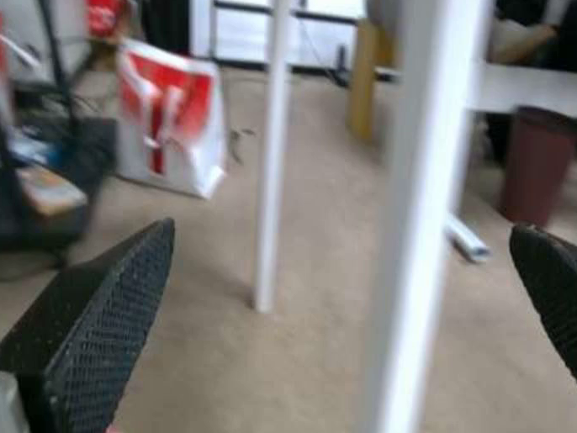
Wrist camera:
- If I'm looking through this camera, how far away is the point at (316, 123), in inches?
= 78.8
- Which lies at a shorter distance from the camera: the point at (146, 207) or the point at (402, 124)?
= point at (402, 124)
- So how far away from us is the point at (227, 341) in this picture, in inches?
= 31.2
- Give me the depth of the point at (329, 46). (in inches)
= 114.7
- Is the point at (191, 23) further back in the scene than the point at (70, 250)?
= Yes.
